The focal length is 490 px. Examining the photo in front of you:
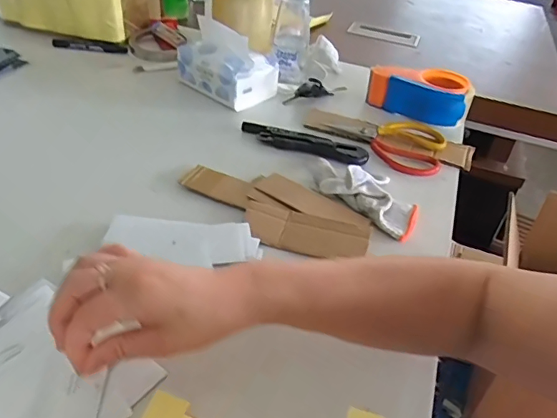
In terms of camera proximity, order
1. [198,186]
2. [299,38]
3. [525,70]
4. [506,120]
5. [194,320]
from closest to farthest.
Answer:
[194,320] < [198,186] < [299,38] < [506,120] < [525,70]

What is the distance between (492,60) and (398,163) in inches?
20.87

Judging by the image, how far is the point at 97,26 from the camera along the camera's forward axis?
2.813 feet

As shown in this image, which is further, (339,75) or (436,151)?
(339,75)

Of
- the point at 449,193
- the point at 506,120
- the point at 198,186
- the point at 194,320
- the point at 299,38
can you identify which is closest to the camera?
the point at 194,320

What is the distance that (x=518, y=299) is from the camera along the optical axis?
35.9cm

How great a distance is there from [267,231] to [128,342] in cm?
24.3

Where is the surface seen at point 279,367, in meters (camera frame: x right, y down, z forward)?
(0.001, 0.136, 0.421)

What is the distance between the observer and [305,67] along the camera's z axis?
82.8cm

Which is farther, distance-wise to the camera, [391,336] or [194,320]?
[391,336]

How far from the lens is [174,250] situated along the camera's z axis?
0.489 m

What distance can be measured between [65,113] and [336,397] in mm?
595

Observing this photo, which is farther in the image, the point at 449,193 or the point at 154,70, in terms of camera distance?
the point at 154,70

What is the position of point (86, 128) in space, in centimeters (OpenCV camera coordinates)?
(-29.4, -12.3, 74.9)

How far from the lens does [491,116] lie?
35.51 inches

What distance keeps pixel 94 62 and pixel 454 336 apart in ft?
2.406

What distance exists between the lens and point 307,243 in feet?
1.728

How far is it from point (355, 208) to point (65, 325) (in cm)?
36.1

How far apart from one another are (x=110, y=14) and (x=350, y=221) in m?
0.588

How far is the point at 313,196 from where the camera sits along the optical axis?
0.588 m

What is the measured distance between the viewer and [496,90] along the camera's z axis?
3.627 feet

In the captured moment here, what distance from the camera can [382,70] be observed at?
77.5cm

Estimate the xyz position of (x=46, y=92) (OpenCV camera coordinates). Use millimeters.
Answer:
(-365, -184, 770)
